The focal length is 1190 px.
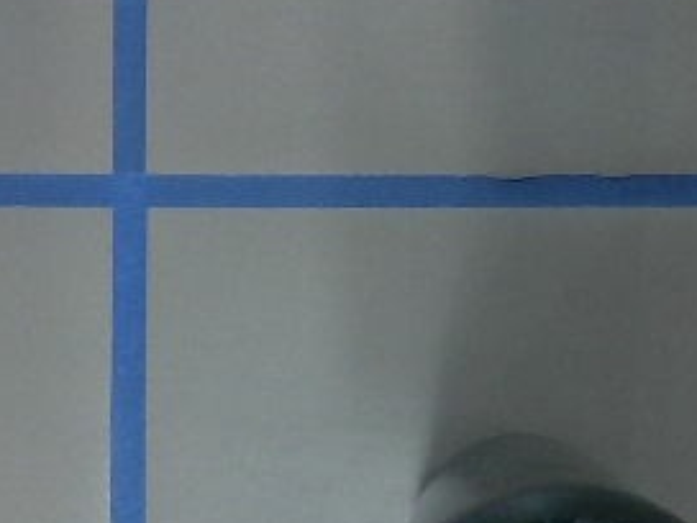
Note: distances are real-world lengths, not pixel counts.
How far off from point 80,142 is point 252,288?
2.63 inches

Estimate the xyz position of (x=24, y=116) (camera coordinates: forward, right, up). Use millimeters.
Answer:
(368, -95, 43)

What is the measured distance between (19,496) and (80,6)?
0.481 ft

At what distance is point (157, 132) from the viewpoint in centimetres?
36.4

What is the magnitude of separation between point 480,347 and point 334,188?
0.064 metres

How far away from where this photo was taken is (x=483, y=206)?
0.354 metres

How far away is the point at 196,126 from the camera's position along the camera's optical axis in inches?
14.30

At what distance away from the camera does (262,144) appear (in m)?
0.361

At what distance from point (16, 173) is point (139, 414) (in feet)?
0.264

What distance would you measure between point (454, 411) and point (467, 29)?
0.376ft

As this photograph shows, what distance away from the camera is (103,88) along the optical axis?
0.366 meters

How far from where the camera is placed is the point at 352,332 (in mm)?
355

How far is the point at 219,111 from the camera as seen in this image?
0.363 metres

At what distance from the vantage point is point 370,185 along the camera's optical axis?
35.8 cm

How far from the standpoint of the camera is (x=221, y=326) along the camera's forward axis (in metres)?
0.359

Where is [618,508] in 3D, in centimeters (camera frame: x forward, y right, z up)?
(19.5, 4.6, -4.2)

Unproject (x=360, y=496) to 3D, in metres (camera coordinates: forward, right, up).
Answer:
(0.352, 0.003, -0.070)

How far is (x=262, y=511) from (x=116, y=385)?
0.057m
